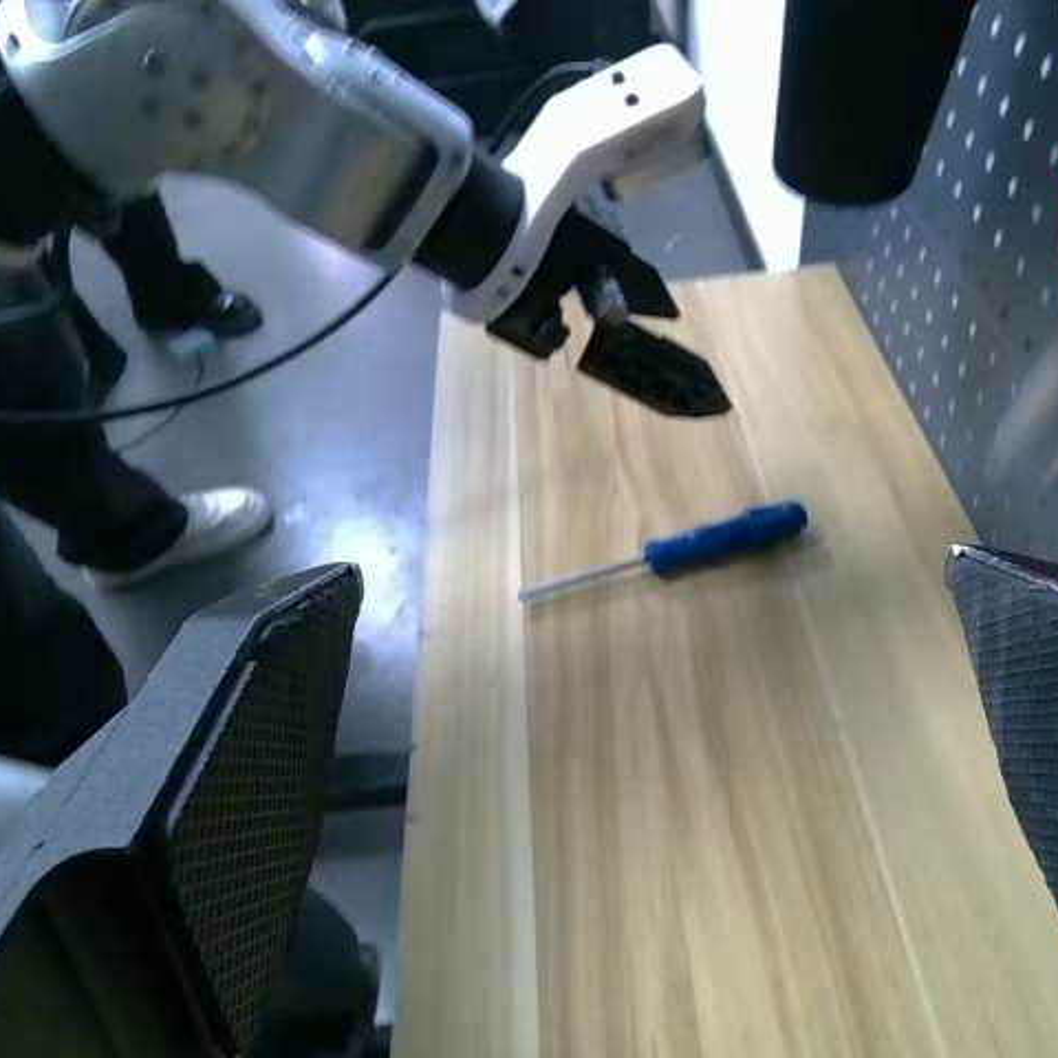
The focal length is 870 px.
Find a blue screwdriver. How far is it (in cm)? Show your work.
Location: (761, 527)
Edges: (521, 598), (804, 515)
Apparent size = √((804 - 521)² + (598 - 515)²) = 295 px
Actual size ≈ 14.7 cm
Distance = focal length × actual size / apparent size = 870 × 14.7 / 295 = 43.4 cm
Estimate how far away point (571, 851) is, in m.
0.334
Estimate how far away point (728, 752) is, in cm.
35.9
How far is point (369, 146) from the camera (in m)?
0.281
